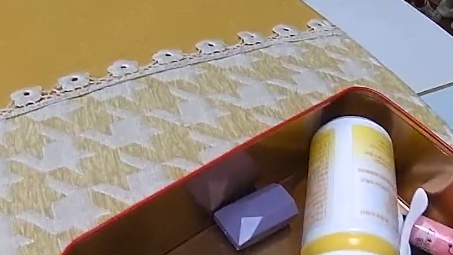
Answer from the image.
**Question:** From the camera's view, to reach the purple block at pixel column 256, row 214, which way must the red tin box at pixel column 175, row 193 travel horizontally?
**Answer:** Right.

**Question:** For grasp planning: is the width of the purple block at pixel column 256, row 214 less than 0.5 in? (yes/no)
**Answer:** No.

